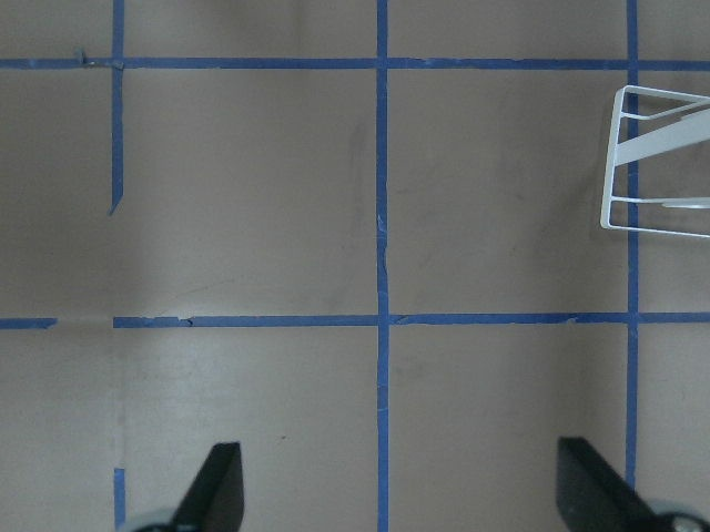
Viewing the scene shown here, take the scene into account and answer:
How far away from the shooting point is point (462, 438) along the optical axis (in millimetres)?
489

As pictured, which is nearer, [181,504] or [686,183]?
[181,504]

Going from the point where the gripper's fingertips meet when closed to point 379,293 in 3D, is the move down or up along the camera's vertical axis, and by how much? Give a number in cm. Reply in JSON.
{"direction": "up", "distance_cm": 3.2}

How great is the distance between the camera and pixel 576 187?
486mm

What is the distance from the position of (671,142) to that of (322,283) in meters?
0.309

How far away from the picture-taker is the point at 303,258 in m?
0.481

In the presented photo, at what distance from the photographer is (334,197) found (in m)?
0.480

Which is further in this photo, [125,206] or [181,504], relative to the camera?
[125,206]

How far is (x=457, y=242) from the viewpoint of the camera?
19.07 inches

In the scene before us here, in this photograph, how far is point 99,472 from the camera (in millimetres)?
481

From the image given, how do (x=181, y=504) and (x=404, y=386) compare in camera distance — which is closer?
(x=181, y=504)

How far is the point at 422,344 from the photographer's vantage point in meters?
0.486

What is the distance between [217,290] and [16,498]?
272mm

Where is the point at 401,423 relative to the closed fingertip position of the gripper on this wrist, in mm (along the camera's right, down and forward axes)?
(29, 91, 327)

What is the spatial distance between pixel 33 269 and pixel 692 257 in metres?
0.618

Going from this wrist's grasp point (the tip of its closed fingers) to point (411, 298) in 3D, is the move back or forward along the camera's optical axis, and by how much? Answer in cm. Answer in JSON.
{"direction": "forward", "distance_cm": 32.4}

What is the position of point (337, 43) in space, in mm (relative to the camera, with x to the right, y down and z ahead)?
(-18, -206, 477)

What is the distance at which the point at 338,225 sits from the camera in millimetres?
481

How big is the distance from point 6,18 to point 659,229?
2.096 ft

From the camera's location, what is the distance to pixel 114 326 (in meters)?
0.478

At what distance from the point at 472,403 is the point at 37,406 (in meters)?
0.406

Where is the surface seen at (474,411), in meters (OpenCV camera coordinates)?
(0.111, 0.138, 0.489)

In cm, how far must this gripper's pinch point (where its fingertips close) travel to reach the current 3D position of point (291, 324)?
33.0

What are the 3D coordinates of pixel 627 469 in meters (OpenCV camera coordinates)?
(0.259, 0.196, 0.494)

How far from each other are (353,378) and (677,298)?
0.318 metres
